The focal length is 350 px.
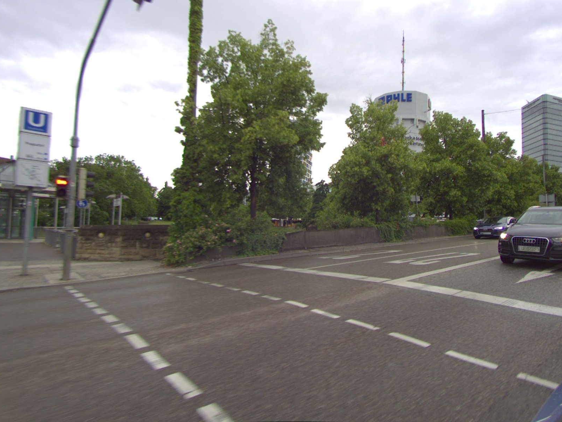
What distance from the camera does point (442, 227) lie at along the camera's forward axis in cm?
2261

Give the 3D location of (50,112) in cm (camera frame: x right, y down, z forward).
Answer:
(-695, -287, 1079)

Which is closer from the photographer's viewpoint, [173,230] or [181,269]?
[181,269]

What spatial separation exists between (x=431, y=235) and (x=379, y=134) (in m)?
7.02

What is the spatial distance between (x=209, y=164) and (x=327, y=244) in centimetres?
628

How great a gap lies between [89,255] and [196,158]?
6269mm

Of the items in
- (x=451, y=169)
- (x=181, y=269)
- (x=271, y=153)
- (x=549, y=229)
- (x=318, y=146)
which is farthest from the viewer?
(x=451, y=169)

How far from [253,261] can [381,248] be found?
6619 millimetres

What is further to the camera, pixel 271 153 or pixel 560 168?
pixel 560 168

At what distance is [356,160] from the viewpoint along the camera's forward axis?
711 inches

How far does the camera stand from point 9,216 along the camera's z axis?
1029 inches

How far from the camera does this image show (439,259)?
10495 millimetres

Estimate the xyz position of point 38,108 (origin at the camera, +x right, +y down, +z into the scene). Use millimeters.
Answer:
(-7091, -2871, 10460)

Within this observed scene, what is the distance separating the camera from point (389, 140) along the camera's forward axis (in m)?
20.4

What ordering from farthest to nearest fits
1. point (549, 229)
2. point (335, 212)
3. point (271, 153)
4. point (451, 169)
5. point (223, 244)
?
point (451, 169) > point (335, 212) > point (271, 153) > point (223, 244) > point (549, 229)

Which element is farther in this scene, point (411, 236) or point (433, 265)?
point (411, 236)

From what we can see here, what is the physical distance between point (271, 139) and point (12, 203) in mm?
24191

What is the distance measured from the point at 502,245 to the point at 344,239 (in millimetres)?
8026

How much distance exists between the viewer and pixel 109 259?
15.0 meters

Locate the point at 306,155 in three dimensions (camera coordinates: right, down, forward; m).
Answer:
(1.25, -2.61, 17.17)

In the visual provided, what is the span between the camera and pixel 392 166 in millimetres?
19138

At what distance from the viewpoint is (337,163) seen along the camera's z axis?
19.4m

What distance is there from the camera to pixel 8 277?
10240mm
